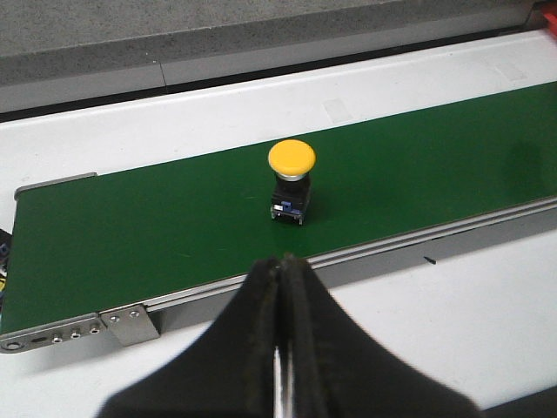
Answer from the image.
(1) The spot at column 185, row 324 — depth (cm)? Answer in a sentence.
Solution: The depth of the spot at column 185, row 324 is 40.7 cm.
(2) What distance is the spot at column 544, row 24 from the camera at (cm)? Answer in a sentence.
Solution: Along the camera's viewing axis, the spot at column 544, row 24 is 70.7 cm out.
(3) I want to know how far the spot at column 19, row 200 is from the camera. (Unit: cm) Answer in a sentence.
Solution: The spot at column 19, row 200 sits 41.3 cm from the camera.
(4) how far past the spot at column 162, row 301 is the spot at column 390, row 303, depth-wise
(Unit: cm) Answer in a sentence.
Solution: The difference in camera distance, the spot at column 390, row 303 minus the spot at column 162, row 301, is 6.2 cm.
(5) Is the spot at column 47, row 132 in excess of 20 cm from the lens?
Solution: yes
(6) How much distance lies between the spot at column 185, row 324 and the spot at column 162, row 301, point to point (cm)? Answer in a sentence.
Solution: Going straight from the spot at column 185, row 324 to the spot at column 162, row 301 covers 6.3 cm.
